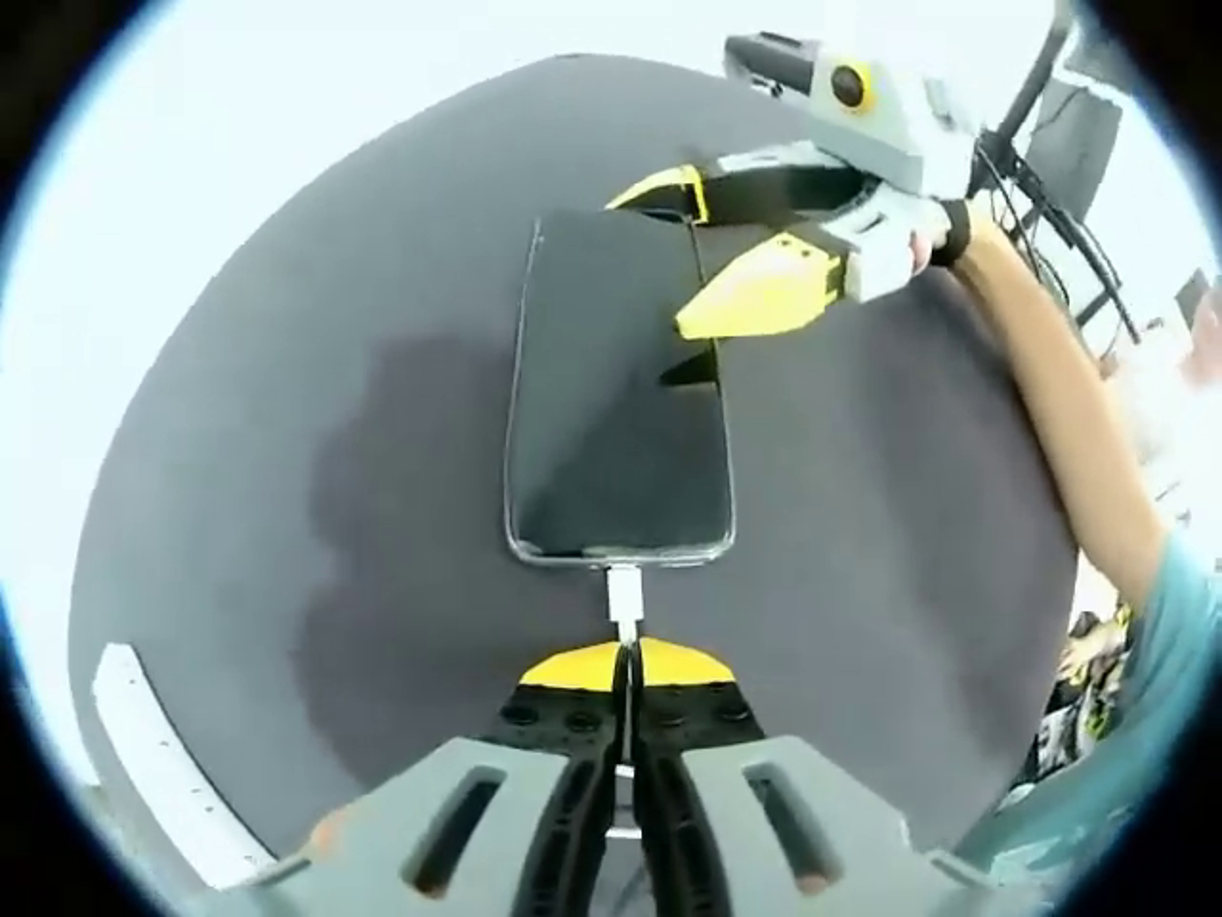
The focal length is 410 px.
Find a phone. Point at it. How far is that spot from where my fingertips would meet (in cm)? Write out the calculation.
Where the fingertips would meet: pixel (610, 618), depth ≈ 12.4 cm
Phone: pixel (617, 449), depth ≈ 13.8 cm
Forward = object depth - fingertip depth = 13.8 - 12.4 = 1.4 cm
Right of the fingertips ≈ 0.2 cm
Down from the fingertips ≈ -5.4 cm
Straight-line distance = √(forward² + right² + down²) = √(1.4² + 0.2² + (-5.4)²) = 5.6 cm
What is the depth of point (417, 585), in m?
0.130
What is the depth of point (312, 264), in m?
0.178
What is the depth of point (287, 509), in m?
0.134
